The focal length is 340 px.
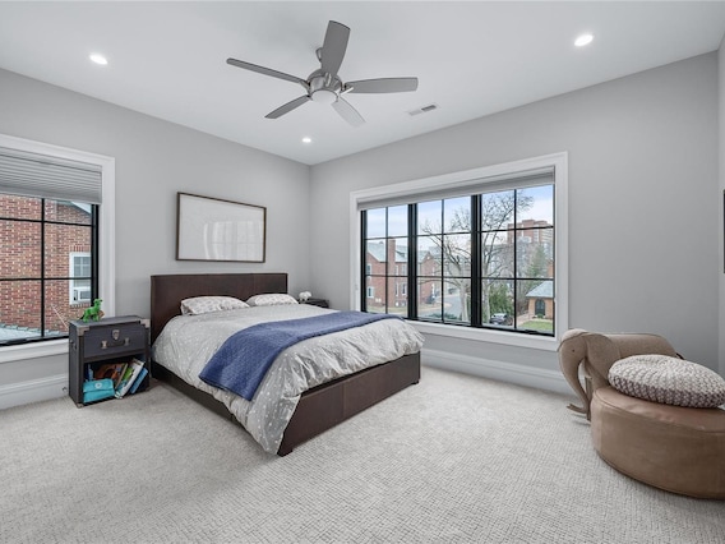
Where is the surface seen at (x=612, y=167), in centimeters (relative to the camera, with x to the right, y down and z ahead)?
(213, -89, 296)

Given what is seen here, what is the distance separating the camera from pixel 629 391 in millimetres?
2054

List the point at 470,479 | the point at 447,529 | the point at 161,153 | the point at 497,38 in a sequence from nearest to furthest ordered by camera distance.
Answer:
the point at 447,529, the point at 470,479, the point at 497,38, the point at 161,153

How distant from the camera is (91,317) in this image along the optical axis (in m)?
3.06

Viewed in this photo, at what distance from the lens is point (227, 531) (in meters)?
1.54

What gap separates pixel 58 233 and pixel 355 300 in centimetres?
329

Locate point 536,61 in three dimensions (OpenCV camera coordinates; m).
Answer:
(1.35, -1.63, 2.68)

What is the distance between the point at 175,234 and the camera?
151 inches

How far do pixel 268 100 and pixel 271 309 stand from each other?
7.06 feet

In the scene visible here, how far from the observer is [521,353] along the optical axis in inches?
136

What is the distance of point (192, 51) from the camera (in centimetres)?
255

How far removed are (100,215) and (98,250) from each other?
352 millimetres

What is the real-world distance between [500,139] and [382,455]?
313 cm

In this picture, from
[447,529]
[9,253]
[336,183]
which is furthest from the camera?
[336,183]

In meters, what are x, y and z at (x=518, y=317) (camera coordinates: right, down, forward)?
(1.63, 0.48, 3.60)

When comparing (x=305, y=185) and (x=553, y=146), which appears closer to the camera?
(x=553, y=146)

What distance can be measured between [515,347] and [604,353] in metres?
1.15

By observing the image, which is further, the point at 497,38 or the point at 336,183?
the point at 336,183

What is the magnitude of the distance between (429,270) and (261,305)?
211 centimetres

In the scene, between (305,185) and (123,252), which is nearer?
(123,252)

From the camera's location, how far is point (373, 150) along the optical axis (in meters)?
4.62

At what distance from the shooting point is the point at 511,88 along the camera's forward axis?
10.1 feet

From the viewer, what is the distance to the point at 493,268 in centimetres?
377
